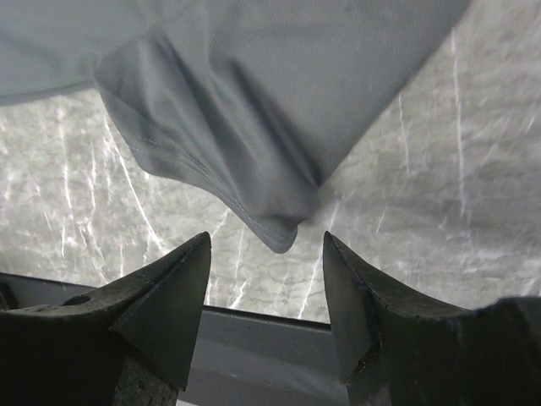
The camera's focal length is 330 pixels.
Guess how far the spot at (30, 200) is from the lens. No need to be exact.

12 inches.

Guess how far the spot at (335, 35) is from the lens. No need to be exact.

6 inches.

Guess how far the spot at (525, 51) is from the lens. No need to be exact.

5 inches.

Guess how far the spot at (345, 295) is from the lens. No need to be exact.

4 inches.

